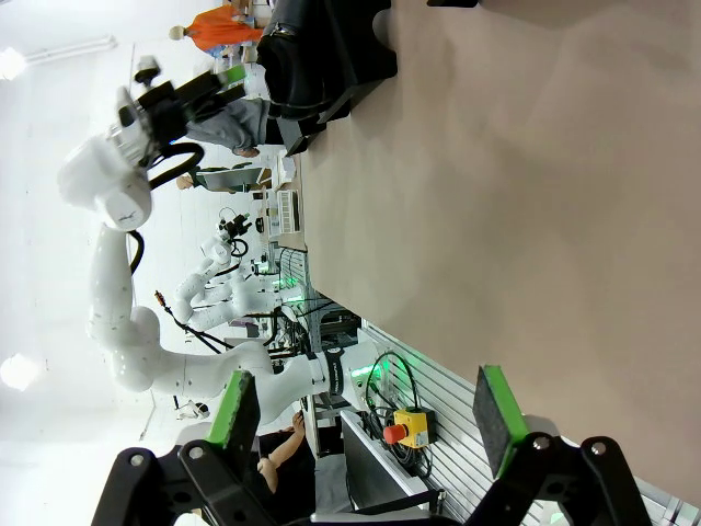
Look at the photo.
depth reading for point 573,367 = 266 mm
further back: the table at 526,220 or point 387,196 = point 387,196
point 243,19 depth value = 3514 mm
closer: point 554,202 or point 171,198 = point 554,202
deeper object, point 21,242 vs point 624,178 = point 21,242
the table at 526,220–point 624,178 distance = 108 mm
